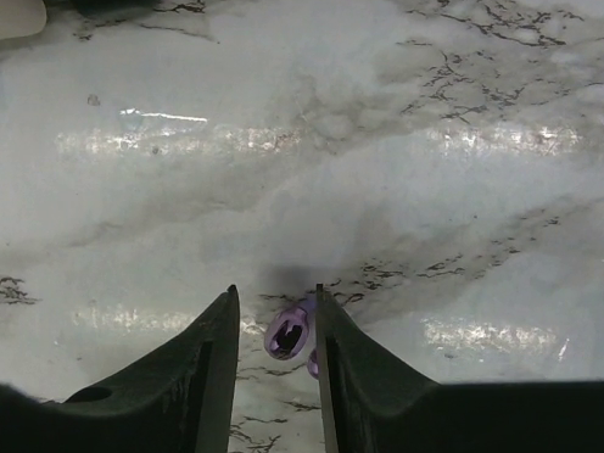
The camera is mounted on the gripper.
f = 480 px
> How far off is point column 161, row 296 from whoever took this picture? Report lengths in centimetres.
17.6 centimeters
> How far off is point column 404, row 157 from whoever took this picture? Report lengths in centimetres.
15.7 centimeters
> What's the spatial distance between point column 453, row 229 and point column 161, row 296? Report lengths in centimetres.
10.7 centimeters
> Compute the depth of point column 99, row 188 in camera coordinates. Report lengths in centimetres.
17.2 centimeters
> Looking at this photo, what's the depth of point column 453, row 229? Report lengths in centimetres.
15.9 centimeters
> Say the depth of point column 335, row 33. Report lengths in centimetres.
15.3 centimeters
> Can you estimate how far point column 335, row 33 is from point column 404, row 157? Report lengths in centimetres.
4.5 centimeters
> Less than 40 centimeters between the lens and point column 404, row 244? Yes or no?
yes
